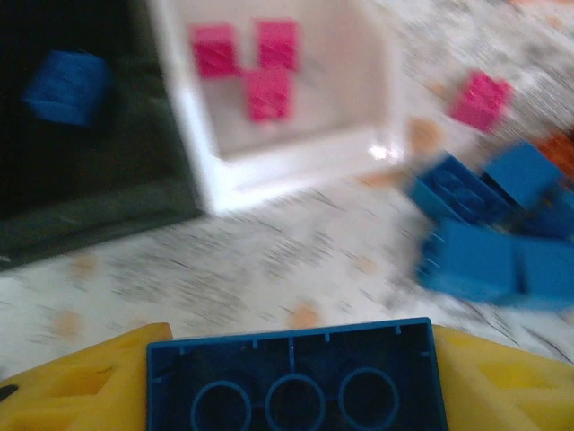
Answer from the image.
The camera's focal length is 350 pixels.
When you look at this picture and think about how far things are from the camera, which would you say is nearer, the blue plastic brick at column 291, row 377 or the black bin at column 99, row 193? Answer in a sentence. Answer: Of the blue plastic brick at column 291, row 377 and the black bin at column 99, row 193, the lower depth value goes to the blue plastic brick.
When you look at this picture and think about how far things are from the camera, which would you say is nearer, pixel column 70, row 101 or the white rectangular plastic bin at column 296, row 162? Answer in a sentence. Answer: Of pixel column 70, row 101 and the white rectangular plastic bin at column 296, row 162, the lower depth value goes to the white rectangular plastic bin at column 296, row 162.
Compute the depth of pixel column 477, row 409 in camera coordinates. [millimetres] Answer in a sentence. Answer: Relative to the camera, pixel column 477, row 409 sits at a depth of 66 mm.
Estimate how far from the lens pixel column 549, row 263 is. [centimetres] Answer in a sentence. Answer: Relative to the camera, pixel column 549, row 263 sits at a depth of 18.0 cm.
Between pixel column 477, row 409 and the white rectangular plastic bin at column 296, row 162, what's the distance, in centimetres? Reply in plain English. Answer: Straight-line distance, pixel column 477, row 409 to the white rectangular plastic bin at column 296, row 162: 14.8 cm.
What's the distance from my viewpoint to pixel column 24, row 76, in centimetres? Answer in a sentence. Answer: Seen from the camera, pixel column 24, row 76 lies at a depth of 24.1 cm.
